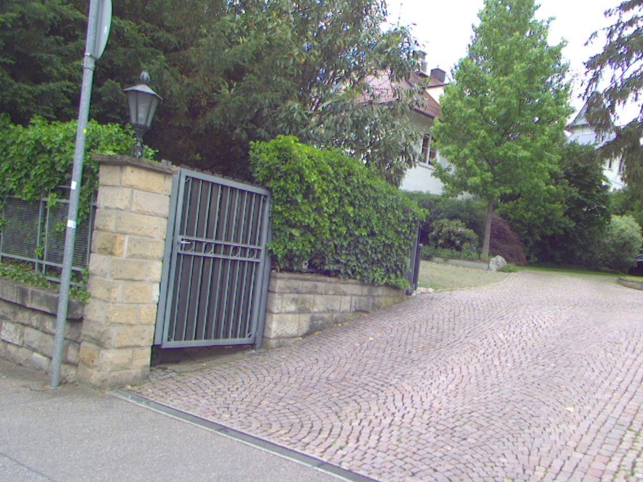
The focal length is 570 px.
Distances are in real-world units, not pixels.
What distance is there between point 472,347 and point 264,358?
2605mm

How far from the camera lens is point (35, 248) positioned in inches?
260

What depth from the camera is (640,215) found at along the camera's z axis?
32136 millimetres

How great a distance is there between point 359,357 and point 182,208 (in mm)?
2555

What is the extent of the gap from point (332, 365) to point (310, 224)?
1.83m

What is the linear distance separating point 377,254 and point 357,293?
67 centimetres

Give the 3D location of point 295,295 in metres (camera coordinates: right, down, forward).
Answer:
(-0.33, 0.68, 7.32)

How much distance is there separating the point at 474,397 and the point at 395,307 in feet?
11.8

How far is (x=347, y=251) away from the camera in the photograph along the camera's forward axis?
8.07 m

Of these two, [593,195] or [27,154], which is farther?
[593,195]

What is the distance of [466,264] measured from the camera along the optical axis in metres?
18.6

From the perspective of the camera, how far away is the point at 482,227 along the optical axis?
21330mm

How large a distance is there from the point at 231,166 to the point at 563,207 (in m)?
15.8

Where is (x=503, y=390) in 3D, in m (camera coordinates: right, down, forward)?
(1.86, 1.48, 5.55)

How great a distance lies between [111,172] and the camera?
5.53m

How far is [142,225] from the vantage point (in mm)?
5566

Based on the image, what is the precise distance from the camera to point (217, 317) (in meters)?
6.52

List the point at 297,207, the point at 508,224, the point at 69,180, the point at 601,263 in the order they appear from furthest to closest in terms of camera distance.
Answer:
the point at 601,263 > the point at 508,224 > the point at 297,207 > the point at 69,180

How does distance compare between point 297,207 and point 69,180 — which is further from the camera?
point 297,207

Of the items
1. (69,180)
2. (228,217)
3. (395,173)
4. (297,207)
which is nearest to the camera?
(69,180)

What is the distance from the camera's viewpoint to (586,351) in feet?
21.9

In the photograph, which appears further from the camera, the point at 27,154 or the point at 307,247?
the point at 307,247

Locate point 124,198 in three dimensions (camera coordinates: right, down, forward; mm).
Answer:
(-1769, -358, 5420)
